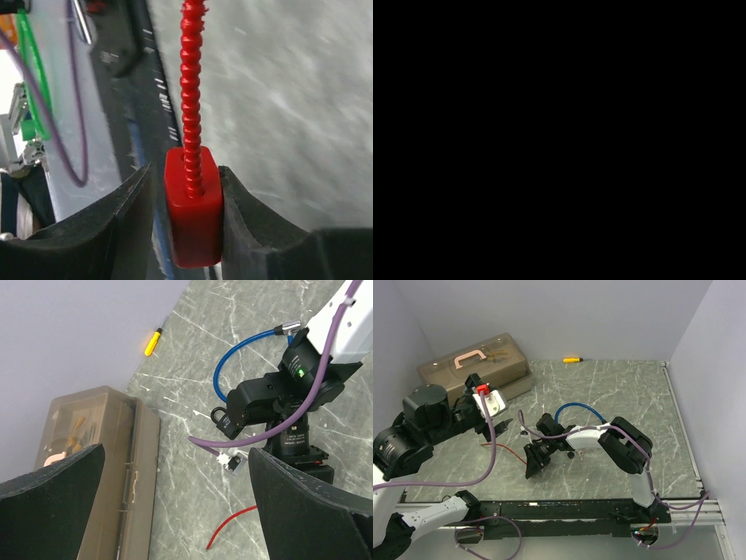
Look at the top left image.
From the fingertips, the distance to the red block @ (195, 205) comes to 4 cm.
